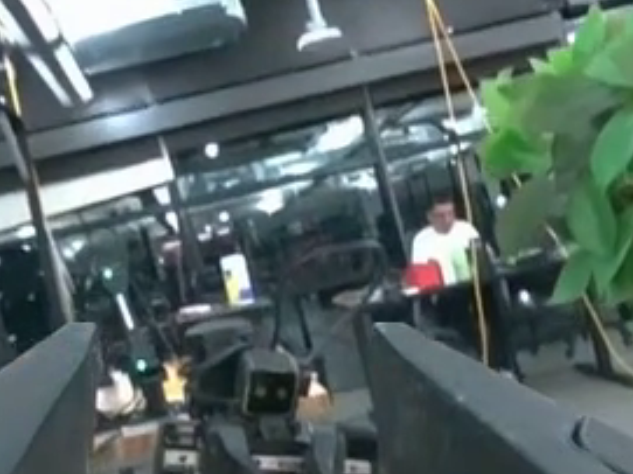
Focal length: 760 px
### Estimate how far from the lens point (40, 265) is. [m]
Approximately 4.06 m.

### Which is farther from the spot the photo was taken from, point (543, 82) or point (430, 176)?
Point (430, 176) is deeper.

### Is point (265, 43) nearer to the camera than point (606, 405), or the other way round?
Going with point (606, 405).

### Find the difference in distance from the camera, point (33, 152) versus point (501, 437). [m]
My estimate is 4.21 m.

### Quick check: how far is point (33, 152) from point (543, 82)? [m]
4.32 m

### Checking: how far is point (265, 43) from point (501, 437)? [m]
4.61 m

